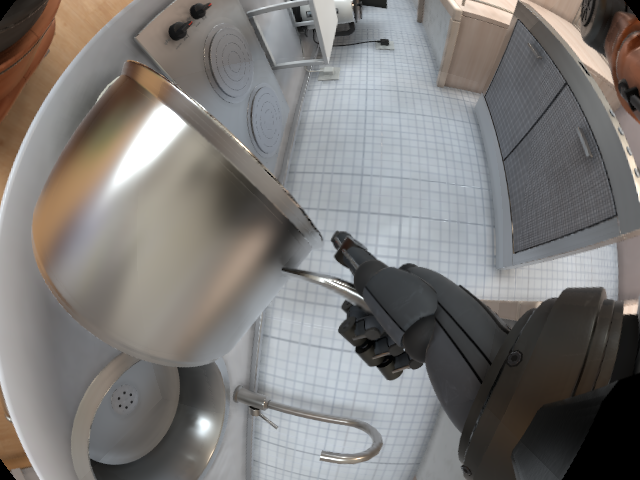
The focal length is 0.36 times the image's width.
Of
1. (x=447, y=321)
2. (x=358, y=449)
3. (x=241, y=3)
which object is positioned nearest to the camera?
(x=447, y=321)

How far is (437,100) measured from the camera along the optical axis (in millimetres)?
668

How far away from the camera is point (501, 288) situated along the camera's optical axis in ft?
1.676

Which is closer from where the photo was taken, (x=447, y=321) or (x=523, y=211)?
(x=447, y=321)

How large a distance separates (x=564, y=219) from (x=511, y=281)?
0.311m

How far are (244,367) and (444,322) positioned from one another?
625mm

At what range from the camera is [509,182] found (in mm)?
467

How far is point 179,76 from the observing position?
0.240 meters

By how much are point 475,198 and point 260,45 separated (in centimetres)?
71.9

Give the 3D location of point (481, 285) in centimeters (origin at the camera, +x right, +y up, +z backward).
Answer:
(44.3, -12.5, -52.7)

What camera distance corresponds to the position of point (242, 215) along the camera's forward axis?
0.248 feet

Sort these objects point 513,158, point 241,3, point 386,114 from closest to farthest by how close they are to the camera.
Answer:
point 241,3 → point 513,158 → point 386,114

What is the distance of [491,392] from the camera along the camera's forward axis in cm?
3.2

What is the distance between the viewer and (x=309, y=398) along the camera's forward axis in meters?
0.549

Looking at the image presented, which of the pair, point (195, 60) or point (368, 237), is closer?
point (195, 60)

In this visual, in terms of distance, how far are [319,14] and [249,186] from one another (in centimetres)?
57.2

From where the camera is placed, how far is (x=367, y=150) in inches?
26.44

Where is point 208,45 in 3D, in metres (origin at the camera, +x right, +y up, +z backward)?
(-0.190, 0.332, -0.268)

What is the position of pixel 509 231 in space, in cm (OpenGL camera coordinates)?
(49.2, 2.2, -46.7)

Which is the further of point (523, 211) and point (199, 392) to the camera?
point (199, 392)

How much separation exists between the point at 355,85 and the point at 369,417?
43.26 inches

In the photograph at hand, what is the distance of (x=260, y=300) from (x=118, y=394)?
1.675 ft

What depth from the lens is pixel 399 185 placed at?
0.630 meters
